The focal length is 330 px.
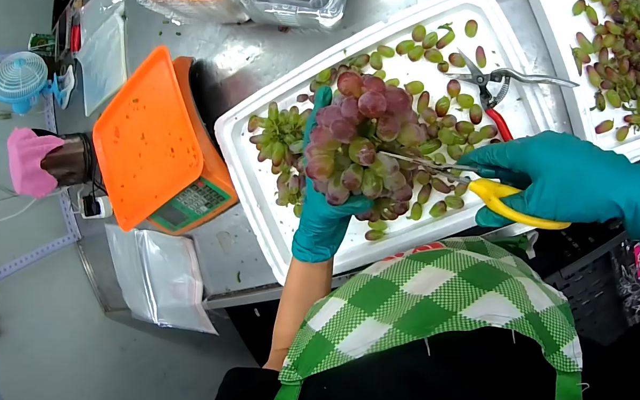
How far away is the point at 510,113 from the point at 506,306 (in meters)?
0.318

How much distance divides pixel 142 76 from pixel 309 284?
17.43 inches

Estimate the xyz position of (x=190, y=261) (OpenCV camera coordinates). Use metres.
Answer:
(-0.292, 0.137, 0.681)

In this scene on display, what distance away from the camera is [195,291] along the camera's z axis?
2.269 ft

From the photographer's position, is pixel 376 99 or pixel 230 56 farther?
pixel 230 56

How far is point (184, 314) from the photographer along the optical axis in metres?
0.732

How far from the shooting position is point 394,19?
0.372 metres

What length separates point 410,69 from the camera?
0.411m

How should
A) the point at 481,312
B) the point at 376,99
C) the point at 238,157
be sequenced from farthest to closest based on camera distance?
the point at 238,157 > the point at 376,99 > the point at 481,312

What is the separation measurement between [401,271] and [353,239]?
0.260m

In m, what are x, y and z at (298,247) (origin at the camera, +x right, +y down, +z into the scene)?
(-0.024, 0.051, 0.353)

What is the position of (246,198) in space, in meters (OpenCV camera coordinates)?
(-0.118, -0.002, 0.519)

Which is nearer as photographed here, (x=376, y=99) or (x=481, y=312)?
(x=481, y=312)

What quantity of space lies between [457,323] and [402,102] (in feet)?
0.489

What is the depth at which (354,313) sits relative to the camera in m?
0.218

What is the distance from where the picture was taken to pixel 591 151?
153 mm

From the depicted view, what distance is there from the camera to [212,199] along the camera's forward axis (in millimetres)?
557

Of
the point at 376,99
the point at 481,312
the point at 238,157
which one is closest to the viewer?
the point at 481,312

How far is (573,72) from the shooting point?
11.88 inches

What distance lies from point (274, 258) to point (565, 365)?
448mm

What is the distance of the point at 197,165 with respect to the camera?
465 mm

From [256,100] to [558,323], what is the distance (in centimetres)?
46.8
